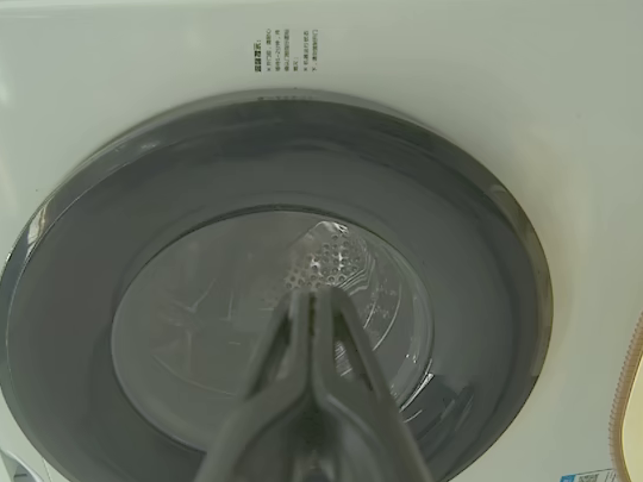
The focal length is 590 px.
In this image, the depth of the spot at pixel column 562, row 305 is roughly 0.557m.
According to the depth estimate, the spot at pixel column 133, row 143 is 0.396m from the camera.
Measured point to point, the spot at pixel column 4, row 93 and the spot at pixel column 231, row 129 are 0.163m apart.
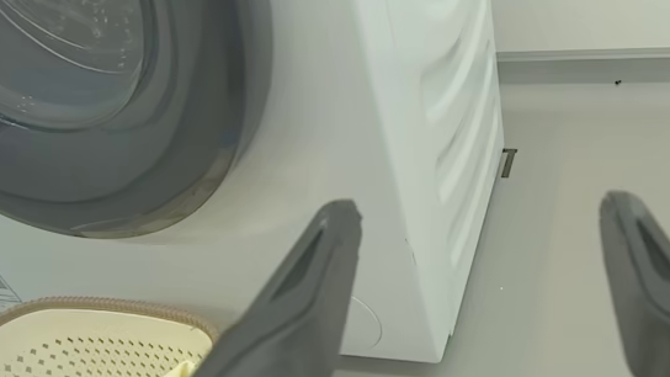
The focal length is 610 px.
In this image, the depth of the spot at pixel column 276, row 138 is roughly 0.519m.
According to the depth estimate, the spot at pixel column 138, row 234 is 0.606m from the camera.
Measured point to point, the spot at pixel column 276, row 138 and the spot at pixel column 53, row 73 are 0.243m apart.
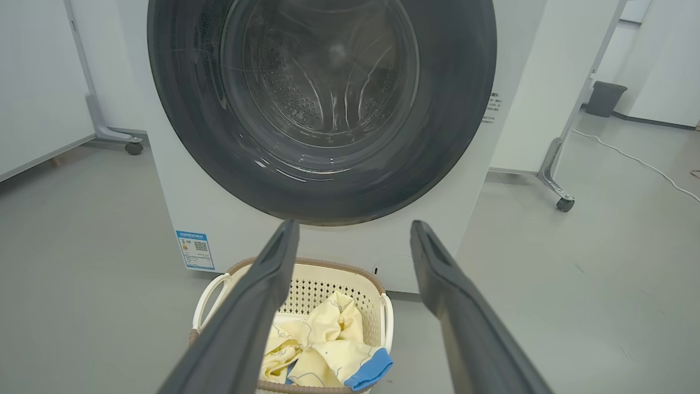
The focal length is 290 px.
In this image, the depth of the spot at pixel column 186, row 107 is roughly 0.435m.
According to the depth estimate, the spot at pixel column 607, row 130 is 2.291m from the camera.
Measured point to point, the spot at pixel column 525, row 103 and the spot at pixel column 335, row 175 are 0.953m apart.
